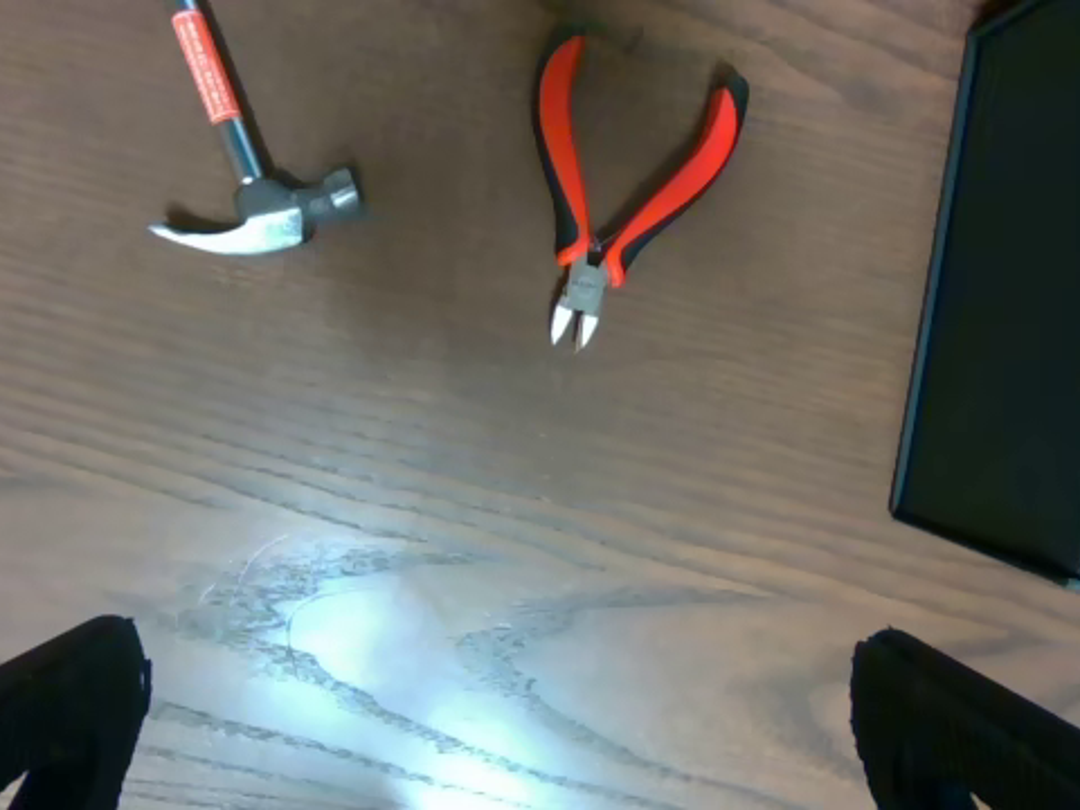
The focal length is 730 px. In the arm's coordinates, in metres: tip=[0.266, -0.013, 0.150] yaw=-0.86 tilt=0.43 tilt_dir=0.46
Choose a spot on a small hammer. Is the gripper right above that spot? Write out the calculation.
Small hammer: pixel (250, 203)
Going straight down, the gripper lands at: (450, 483)
Error right in the image ≈ -0.064 m
Error up in the image ≈ 0.091 m
Image right, in the arm's axes = (cos(yaw), sin(yaw)) = (cos(-0.86), sin(-0.86)) = (0.652, -0.758)
Image up, in the arm's axes = (-sin(yaw), cos(yaw)) = (0.758, 0.652)
Move = error right * image right + error up * image up = -0.064 * (0.652, -0.758) + 0.091 * (0.758, 0.652) = (0.027, 0.108) m
Goal = tip + move = (0.266, -0.013) + (0.027, 0.108) = (0.293, 0.095) m
Distance to move = sqrt(0.027^2 + 0.108^2) = 0.111 m
Lined up (within 0.02 m)? 0.111 >= 0.02, so no
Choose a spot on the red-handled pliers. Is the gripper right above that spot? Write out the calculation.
Red-handled pliers: pixel (667, 199)
Going straight down, the gripper lands at: (450, 483)
Error right in the image ≈ 0.071 m
Error up in the image ≈ 0.098 m
Image right, in the arm's axes = (cos(yaw), sin(yaw)) = (cos(-0.86), sin(-0.86)) = (0.652, -0.758)
Image up, in the arm's axes = (-sin(yaw), cos(yaw)) = (0.758, 0.652)
Move = error right * image right + error up * image up = 0.071 * (0.652, -0.758) + 0.098 * (0.758, 0.652) = (0.121, 0.010) m
Goal = tip + move = (0.266, -0.013) + (0.121, 0.010) = (0.387, -0.003) m
Distance to move = sqrt(0.121^2 + 0.010^2) = 0.121 m
Lined up (within 0.02 m)? 0.121 >= 0.02, so no
